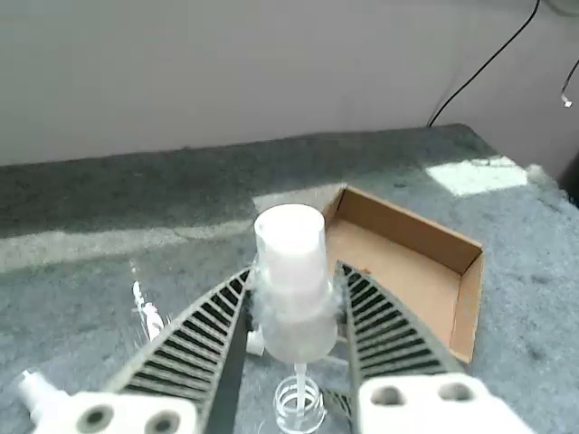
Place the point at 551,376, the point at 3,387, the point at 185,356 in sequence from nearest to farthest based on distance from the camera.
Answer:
the point at 185,356, the point at 3,387, the point at 551,376

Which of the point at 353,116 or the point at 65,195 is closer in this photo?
the point at 65,195

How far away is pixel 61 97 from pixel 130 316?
228mm

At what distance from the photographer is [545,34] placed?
2.203 ft

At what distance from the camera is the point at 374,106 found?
59.9 cm

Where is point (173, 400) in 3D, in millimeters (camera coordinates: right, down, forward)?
(-21, 34, 76)

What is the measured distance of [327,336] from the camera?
12.0 cm

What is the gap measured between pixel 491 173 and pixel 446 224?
18.2 cm

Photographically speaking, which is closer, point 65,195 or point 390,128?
point 65,195

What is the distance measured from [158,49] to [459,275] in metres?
0.378

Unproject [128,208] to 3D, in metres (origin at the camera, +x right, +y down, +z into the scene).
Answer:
(-0.157, -0.007, 0.402)

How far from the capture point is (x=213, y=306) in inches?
4.38

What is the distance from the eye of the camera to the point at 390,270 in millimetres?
404

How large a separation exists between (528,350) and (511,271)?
0.101m

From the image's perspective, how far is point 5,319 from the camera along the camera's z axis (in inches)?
11.51

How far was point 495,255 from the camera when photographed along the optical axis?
1.508 ft

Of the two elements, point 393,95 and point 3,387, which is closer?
point 3,387

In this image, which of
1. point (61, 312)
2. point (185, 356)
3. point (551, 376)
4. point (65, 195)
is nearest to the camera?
point (185, 356)

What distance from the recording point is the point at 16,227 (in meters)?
0.356

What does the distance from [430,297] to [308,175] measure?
0.206 metres

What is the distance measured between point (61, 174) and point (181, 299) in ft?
0.655

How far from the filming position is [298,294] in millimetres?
112

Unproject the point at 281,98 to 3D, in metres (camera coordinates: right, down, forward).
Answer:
(-0.009, -0.148, 0.513)
